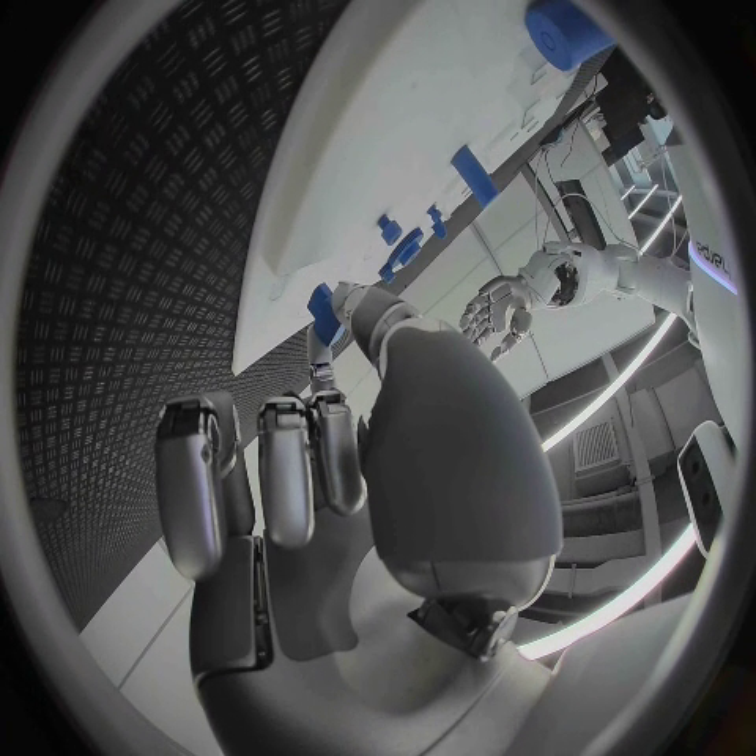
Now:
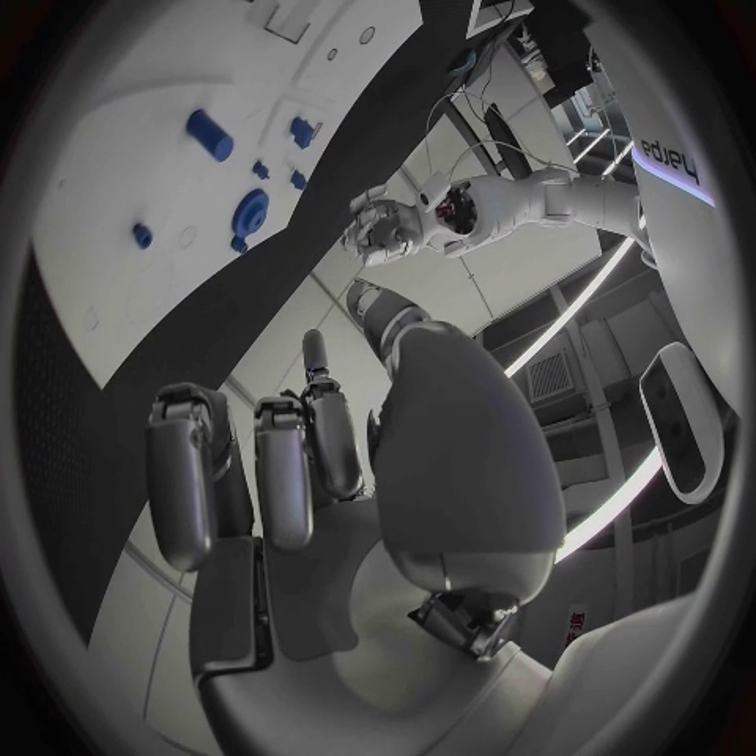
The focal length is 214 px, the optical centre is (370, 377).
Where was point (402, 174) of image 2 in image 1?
[473, 229]
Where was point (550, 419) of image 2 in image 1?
[593, 491]
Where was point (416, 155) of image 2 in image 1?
[489, 211]
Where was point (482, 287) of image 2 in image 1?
[542, 348]
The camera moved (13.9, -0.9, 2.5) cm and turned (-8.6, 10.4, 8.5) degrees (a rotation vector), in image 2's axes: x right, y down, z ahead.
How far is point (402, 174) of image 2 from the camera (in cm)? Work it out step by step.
In image 1: (473, 229)
Lens distortion: too large to triangulate
Depth by eye ≈ 111.6 cm
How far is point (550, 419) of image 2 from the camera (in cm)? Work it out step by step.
In image 1: (593, 491)
Lens distortion: too large to triangulate
Depth by eye ≈ 208.8 cm
